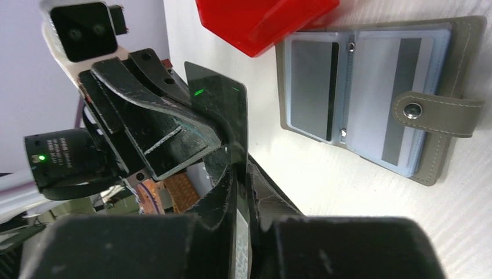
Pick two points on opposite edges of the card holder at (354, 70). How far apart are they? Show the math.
Actual size: about 10.5 cm
Edge pixels: (379, 24), (390, 169)
Size in the image = sqrt((390 - 379)^2 + (169 - 24)^2) = 145 px
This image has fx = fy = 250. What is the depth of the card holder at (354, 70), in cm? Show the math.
Depth = focal length * actual size / size in the image = 250 * 10.5 / 145 = 18.1 cm
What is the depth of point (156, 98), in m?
0.174
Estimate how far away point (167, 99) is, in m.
0.175
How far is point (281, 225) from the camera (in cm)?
3.3
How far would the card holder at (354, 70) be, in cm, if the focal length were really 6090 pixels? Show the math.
Depth = focal length * actual size / size in the image = 6090 * 10.5 / 145 = 441.0 cm
